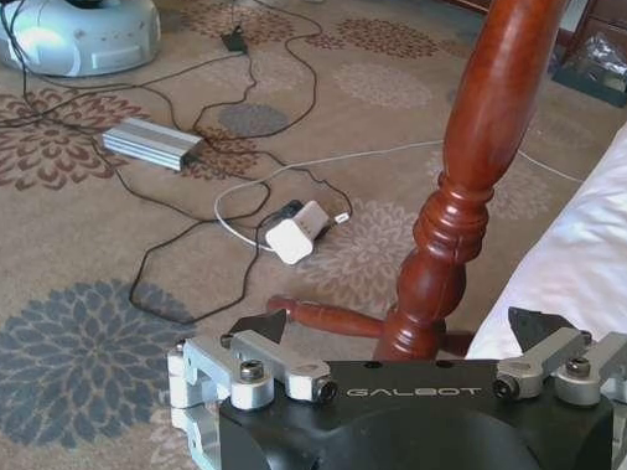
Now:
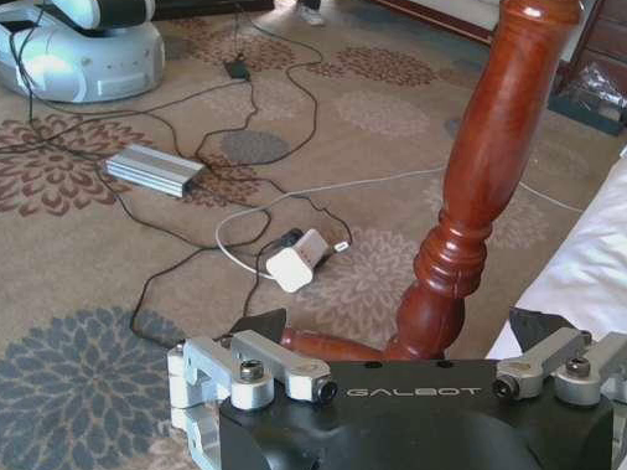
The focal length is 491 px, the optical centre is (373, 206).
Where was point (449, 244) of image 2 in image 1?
[449, 208]
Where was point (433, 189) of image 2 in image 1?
[434, 161]
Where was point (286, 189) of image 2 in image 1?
[286, 161]
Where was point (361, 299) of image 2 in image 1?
[362, 270]
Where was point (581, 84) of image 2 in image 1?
[586, 55]
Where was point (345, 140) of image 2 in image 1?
[345, 113]
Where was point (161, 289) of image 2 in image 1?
[160, 262]
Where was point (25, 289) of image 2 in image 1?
[23, 262]
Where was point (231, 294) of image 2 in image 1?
[230, 266]
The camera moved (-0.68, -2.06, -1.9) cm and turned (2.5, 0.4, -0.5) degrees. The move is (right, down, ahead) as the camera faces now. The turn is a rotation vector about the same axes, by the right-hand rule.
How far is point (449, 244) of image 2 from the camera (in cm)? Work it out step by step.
In image 1: (449, 208)
Lens distortion: small
With the camera's turn undone = (449, 208) rotated by (-2.5, -0.4, 0.5) degrees = (445, 230)
Disparity in y = 230 - 244 = -14 px
Pixels from centre = 230 - 206 = 24 px
Depth = (focal length * move down - pixels from centre * move ahead) / disparity = (491 * (-2.06) - 24 * (-1.9)) / (-14) = (-1011.46 - (-45.6)) / (-14) = -965.86 / (-14) = 69.0 cm
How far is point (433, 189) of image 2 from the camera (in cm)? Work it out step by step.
In image 1: (434, 161)
Lens distortion: small
With the camera's turn undone = (434, 161) rotated by (-2.5, -0.4, 0.5) degrees = (431, 183)
Disparity in y = 183 - 189 = -6 px, too small to triangulate
Estimated depth ≈ 179.6 cm
